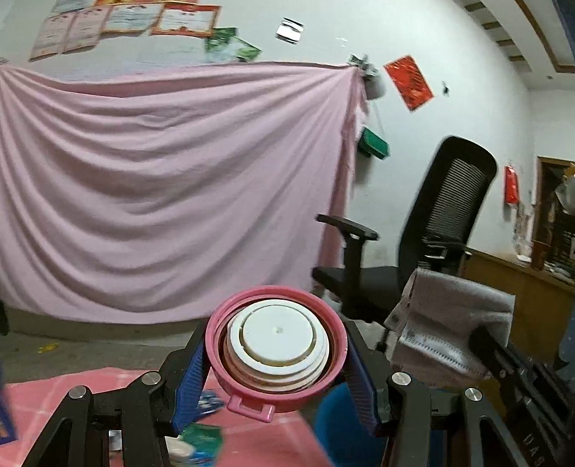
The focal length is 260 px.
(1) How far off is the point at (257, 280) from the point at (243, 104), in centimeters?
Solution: 72.5 centimeters
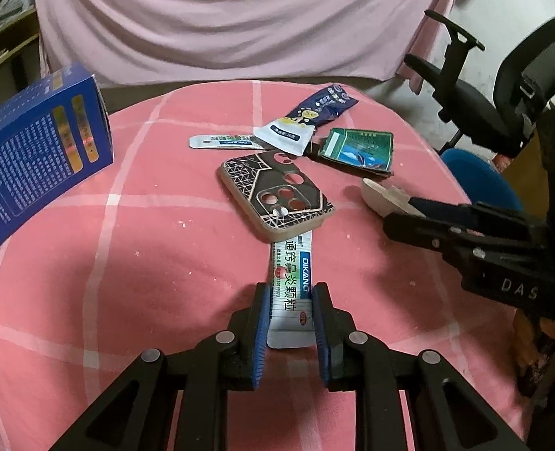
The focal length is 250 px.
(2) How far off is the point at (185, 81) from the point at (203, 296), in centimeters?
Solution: 101.1 centimeters
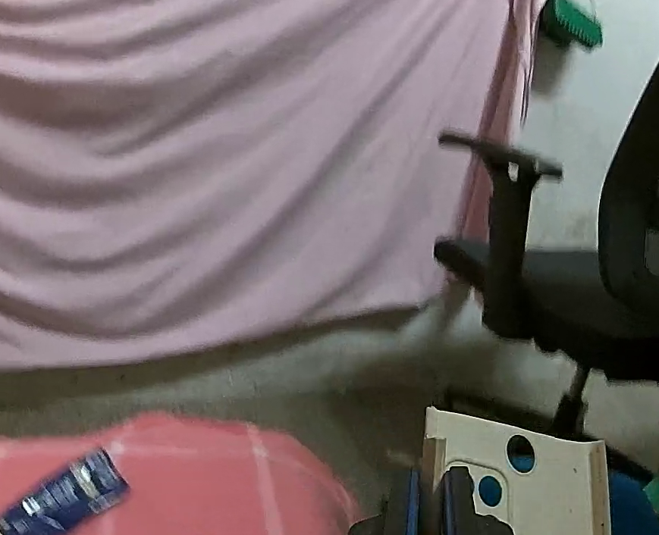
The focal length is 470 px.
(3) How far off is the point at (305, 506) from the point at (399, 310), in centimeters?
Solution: 89.1 centimeters
